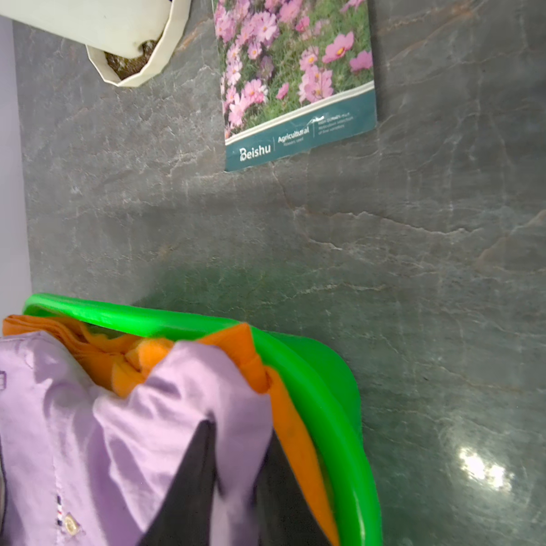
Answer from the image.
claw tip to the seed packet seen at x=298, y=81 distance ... 193mm
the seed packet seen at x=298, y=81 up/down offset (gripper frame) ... up: 100mm
